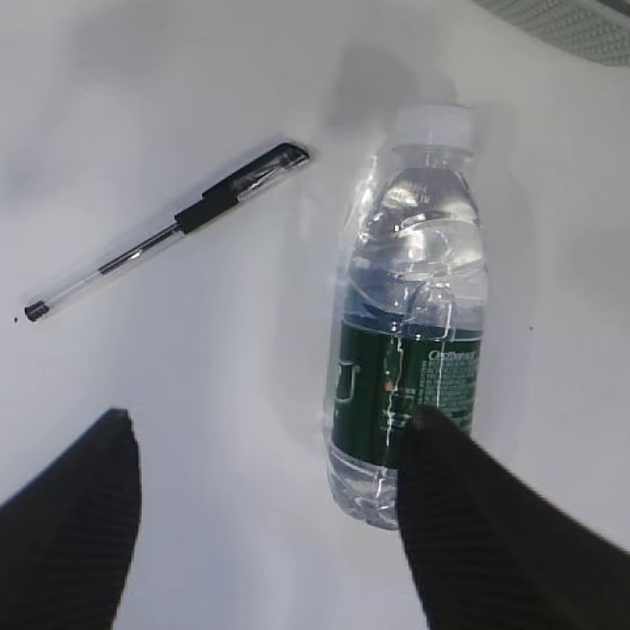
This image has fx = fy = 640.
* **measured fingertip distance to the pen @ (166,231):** 8 in
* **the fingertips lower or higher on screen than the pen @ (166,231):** lower
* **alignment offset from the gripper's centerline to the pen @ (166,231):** 2 in to the left, 1 in down
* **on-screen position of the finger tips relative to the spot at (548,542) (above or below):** above
